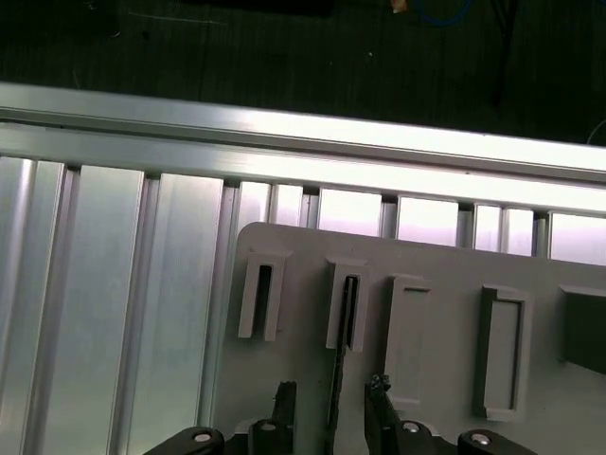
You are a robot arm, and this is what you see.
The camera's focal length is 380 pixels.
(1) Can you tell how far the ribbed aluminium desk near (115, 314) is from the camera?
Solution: ~7.0 in.
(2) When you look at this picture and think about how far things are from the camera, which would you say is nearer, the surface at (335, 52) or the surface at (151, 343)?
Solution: The surface at (151, 343).
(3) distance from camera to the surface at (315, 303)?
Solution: ~6.9 in.
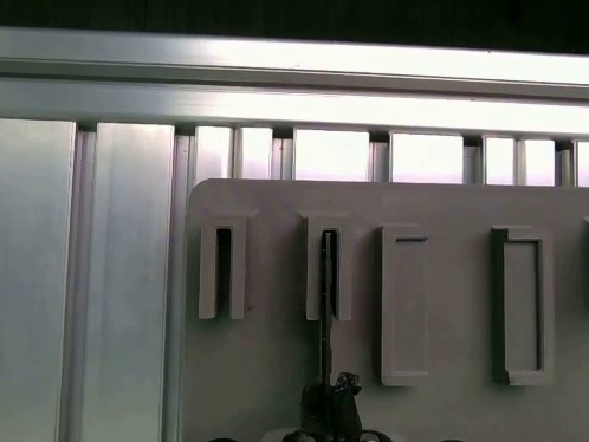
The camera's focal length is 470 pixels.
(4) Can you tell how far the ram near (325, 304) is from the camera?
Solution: ~6.6 in.
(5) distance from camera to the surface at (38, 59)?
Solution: ~7.2 in.
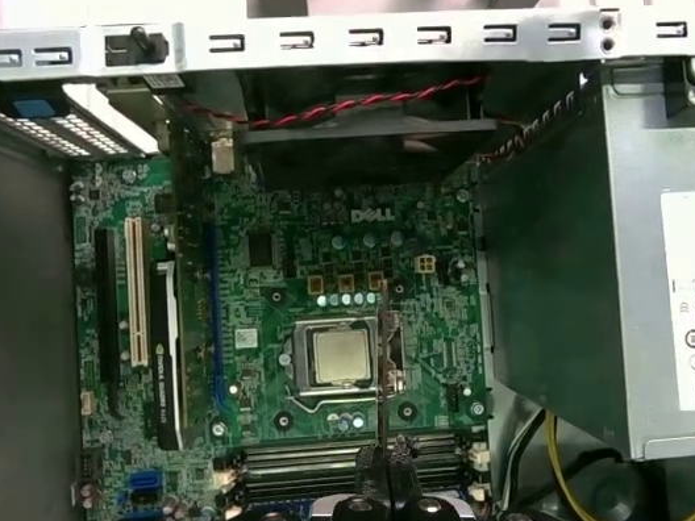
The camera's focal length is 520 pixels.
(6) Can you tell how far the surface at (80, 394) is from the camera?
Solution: ~12.0 in.
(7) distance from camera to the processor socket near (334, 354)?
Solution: ~12.3 in.
